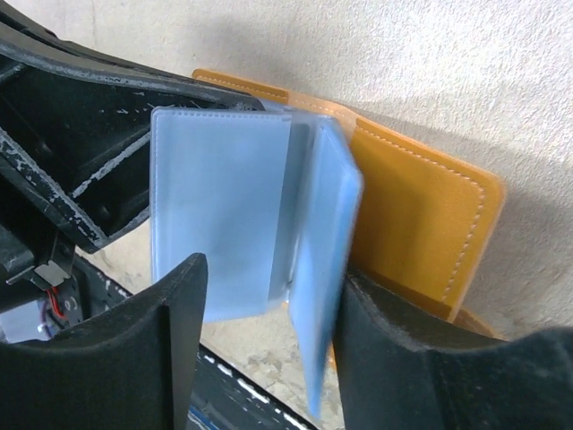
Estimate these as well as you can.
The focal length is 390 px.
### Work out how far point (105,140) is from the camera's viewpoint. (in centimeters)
About 13.4 centimeters.

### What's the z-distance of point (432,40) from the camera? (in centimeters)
Maybe 12.7 centimeters.

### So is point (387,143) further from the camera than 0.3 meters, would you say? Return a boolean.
False

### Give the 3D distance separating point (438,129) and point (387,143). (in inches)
0.8 inches

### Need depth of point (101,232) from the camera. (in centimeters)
I'd say 13.6 centimeters.

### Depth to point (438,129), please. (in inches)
5.3 inches or so.

